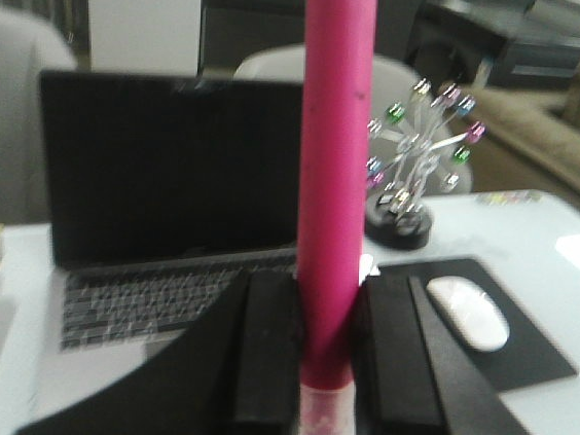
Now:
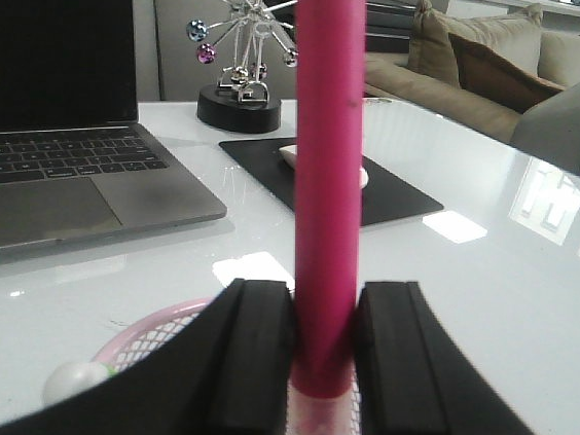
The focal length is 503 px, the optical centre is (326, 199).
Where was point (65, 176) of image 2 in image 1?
hidden
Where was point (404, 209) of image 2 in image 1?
[539, 371]
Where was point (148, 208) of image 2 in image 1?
hidden
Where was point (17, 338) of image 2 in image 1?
out of view
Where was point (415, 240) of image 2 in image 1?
[547, 416]
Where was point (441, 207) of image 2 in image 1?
[577, 370]
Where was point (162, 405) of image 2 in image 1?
on the gripper
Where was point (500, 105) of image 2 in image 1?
out of view
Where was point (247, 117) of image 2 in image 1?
[401, 239]
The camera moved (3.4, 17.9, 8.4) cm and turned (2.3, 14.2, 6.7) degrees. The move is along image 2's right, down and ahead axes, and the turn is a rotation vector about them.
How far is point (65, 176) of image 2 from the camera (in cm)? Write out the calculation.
In image 1: hidden, so can't triangulate
Depth ≈ 41.7 cm
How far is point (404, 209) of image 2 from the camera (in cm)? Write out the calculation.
In image 1: (539, 371)
Lens distortion: small
With the camera's turn undone = (539, 371) rotated by (-2.3, -14.2, -6.7) degrees = (424, 363)
Parallax in y = 363 - 209 = 154 px
Pixels from centre = 363 - 199 = 164 px
Depth = (focal length * move down - pixels from centre * move ahead) / parallax = (503 * 17.9 - 164 * 8.4) / 154 = (9003.7 - 1377.6) / 154 = 7626.1 / 154 = 49.5 cm
